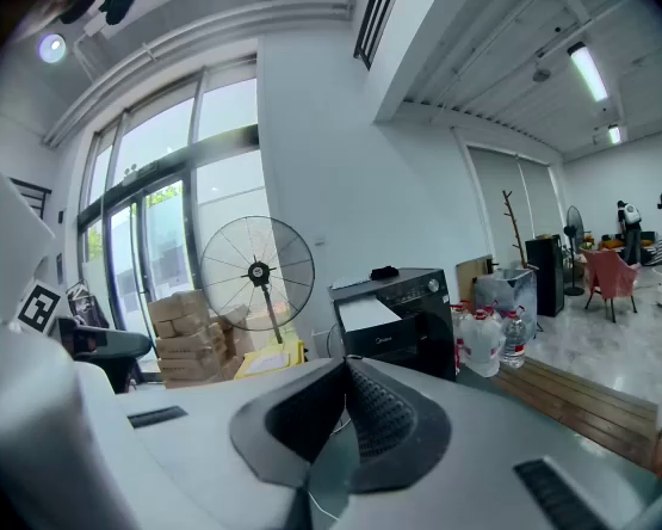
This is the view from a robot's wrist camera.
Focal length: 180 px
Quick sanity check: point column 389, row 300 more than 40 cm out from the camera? yes
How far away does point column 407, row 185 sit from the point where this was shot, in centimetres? 167.3 cm
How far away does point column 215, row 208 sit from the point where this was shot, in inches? 74.8 in
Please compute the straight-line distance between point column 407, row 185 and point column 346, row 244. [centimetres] 91.0 cm
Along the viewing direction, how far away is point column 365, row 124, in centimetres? 166.1 cm
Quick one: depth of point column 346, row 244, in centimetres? 159.2 cm
